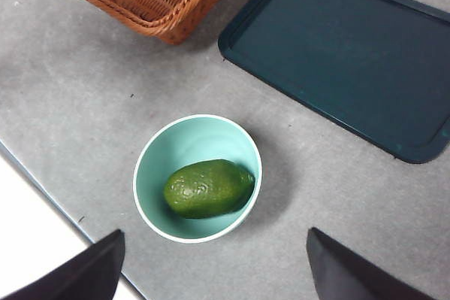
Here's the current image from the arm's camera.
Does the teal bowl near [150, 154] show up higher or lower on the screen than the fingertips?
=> The teal bowl near [150, 154] is higher in the image.
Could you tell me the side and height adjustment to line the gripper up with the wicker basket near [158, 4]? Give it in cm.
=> The in-plane displacement between the gripper axis and the wicker basket amounts to 7.7 centimetres left and 9.9 centimetres up.
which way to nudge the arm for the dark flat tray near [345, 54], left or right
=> With respect to the fingers, the dark flat tray is located on the right.
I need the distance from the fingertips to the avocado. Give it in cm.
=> The distance from the fingertips to the avocado is 17.6 centimetres.
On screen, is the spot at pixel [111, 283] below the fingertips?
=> Yes.
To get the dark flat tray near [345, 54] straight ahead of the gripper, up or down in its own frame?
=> In the tool frame, the vertical direction toward the dark flat tray near [345, 54] is up.
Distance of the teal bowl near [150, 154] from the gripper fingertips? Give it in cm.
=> Measured at the fingertips, my distance to the teal bowl is 21.4 centimetres.
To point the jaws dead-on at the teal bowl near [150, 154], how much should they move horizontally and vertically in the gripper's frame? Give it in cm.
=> To line the gripper up with the teal bowl near [150, 154] in its own frame, it should move 6.3 centimetres left and 4.2 centimetres down.
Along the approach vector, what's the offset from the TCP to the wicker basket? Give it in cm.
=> The gripper's remaining advance to be level with the wicker basket is 39.5 centimetres.
